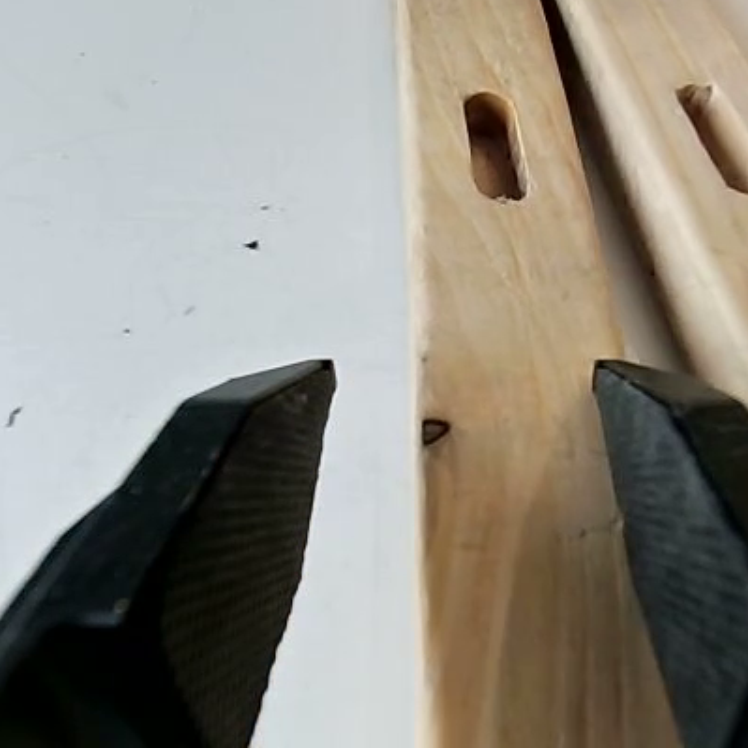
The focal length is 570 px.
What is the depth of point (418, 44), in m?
0.133
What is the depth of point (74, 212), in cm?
13.2
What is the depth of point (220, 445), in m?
0.064
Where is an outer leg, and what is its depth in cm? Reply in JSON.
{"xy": [490, 278], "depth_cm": 10.7}
